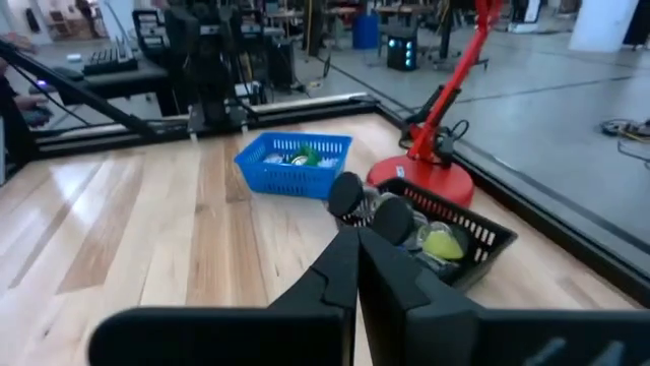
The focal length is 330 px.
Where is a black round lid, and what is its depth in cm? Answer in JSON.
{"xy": [346, 191], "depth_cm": 34.1}
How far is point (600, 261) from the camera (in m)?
0.331
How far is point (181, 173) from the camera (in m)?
0.563
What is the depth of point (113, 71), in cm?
105.6
